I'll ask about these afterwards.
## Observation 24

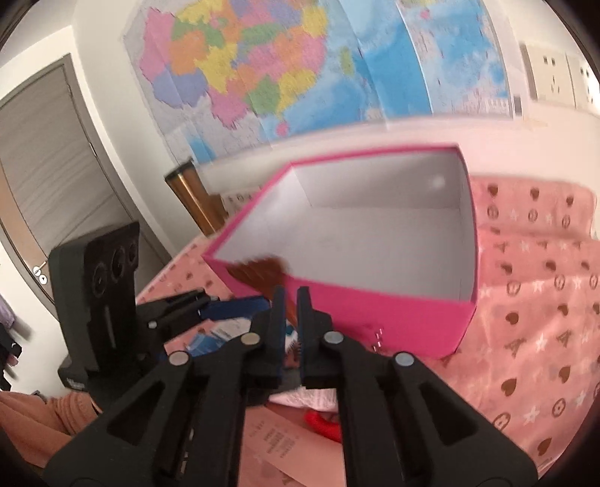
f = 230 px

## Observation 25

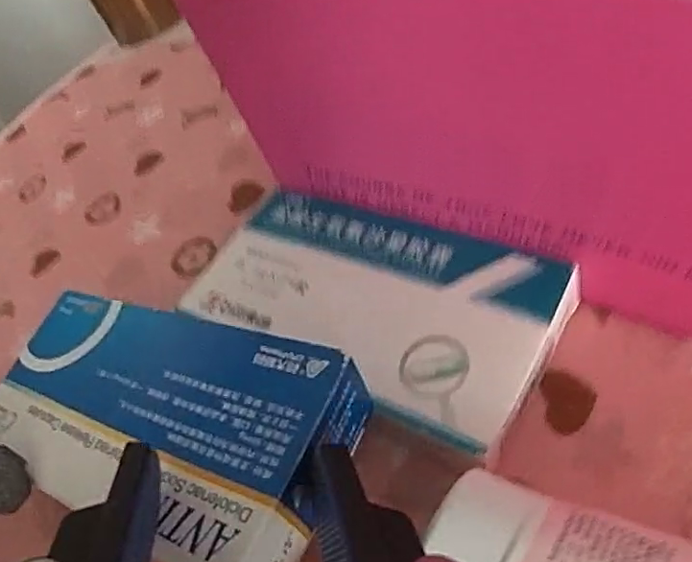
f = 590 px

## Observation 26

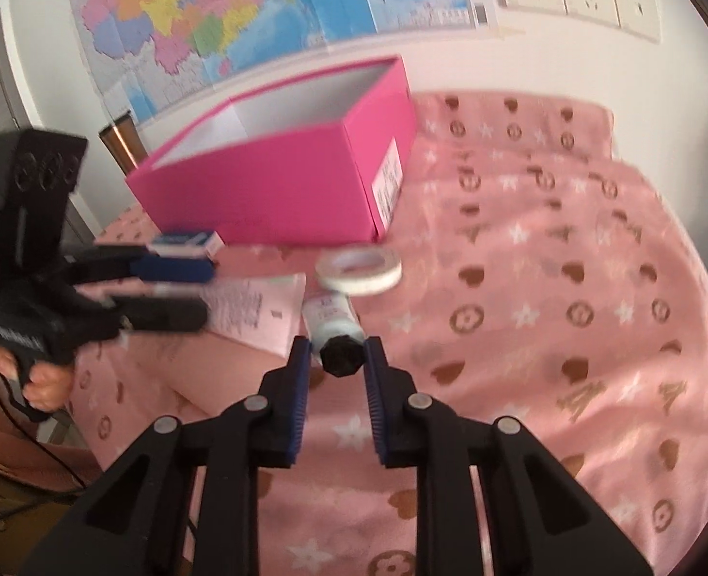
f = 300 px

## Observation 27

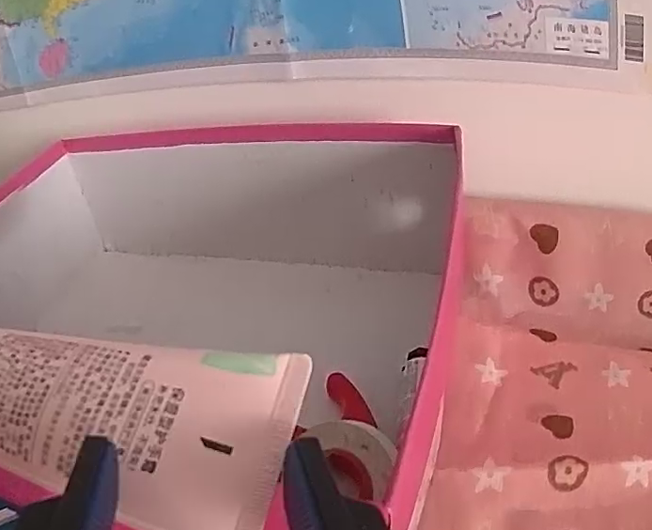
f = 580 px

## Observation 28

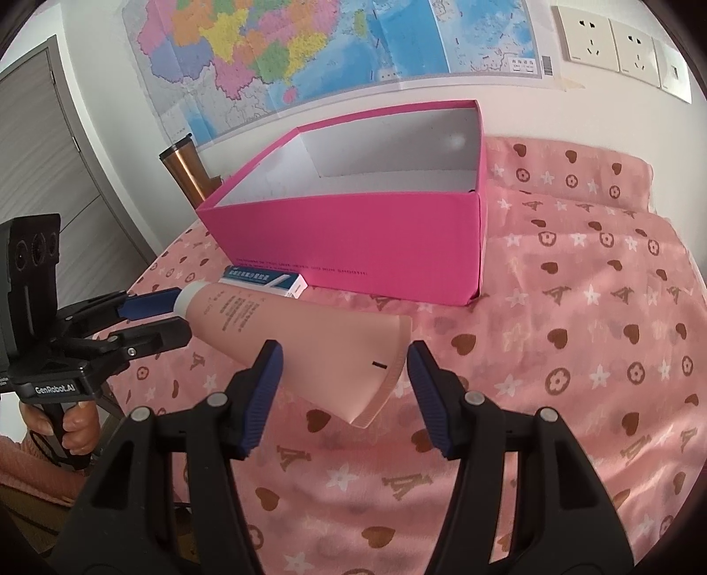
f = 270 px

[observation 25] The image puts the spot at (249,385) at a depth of 130 mm.
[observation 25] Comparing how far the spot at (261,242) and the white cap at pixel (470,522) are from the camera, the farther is the spot at (261,242).
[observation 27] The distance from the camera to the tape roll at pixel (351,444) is 224 mm.
